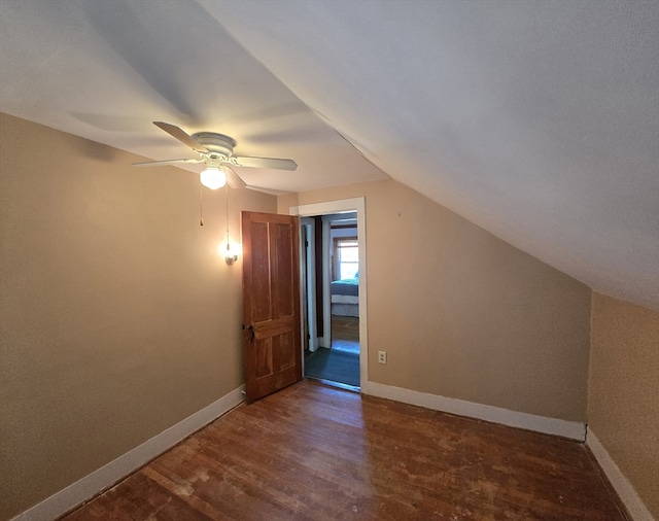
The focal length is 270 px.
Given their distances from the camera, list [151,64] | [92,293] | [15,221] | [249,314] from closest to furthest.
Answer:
[151,64]
[15,221]
[92,293]
[249,314]

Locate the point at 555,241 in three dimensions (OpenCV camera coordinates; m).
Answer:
(1.06, -0.09, 1.28)

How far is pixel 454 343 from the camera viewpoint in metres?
2.60

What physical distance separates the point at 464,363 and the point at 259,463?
195 cm

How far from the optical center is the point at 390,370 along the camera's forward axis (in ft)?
9.50

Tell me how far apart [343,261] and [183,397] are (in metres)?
6.35

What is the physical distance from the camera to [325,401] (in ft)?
9.43

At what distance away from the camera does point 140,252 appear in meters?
2.13

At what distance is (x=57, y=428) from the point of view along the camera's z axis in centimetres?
167

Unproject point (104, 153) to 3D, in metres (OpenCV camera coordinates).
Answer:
(-1.59, -0.75, 1.92)

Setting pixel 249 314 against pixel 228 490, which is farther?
pixel 249 314

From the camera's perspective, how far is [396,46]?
0.54 meters

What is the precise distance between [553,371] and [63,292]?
12.0 feet

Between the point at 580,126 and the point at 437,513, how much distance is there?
2.10 m

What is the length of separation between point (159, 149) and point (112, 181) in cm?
40

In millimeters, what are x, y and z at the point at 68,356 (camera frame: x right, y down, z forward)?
(-1664, 614, 1732)

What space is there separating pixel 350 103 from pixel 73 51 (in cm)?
107

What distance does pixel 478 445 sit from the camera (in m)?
2.17

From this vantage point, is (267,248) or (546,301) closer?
(546,301)

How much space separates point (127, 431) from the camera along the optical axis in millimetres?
2010

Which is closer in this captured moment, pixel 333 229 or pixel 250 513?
pixel 250 513

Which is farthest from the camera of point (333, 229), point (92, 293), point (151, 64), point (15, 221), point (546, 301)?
point (333, 229)

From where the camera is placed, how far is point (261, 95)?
4.28 feet
